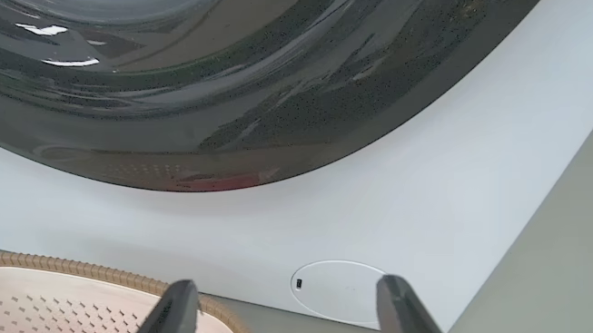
Query: Please tell me the depth of point (494,6) as seen from the camera. Answer in centimeters. Roughly is fine. Reply in plain English.
Result: The z-distance from the camera to point (494,6) is 18cm.
Query: Camera-to-point (522,253) range, in centimeters? Roughly is fine. Reply in plain English.
Result: From where the picture was taken, point (522,253) is about 61cm away.
Query: i need the depth for point (568,282)
Answer in centimeters. Roughly is fine. Reply in plain English.
Result: The depth at point (568,282) is 58cm.
